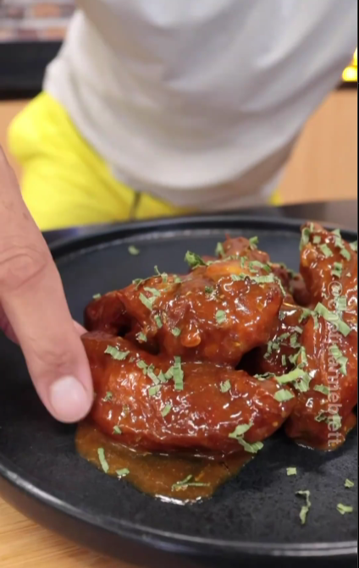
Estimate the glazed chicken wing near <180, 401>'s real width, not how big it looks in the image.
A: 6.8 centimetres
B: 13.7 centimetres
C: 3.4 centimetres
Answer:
C
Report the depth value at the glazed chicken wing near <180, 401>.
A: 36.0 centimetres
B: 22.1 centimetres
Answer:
A
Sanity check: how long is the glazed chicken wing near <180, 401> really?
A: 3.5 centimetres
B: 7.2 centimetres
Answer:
B
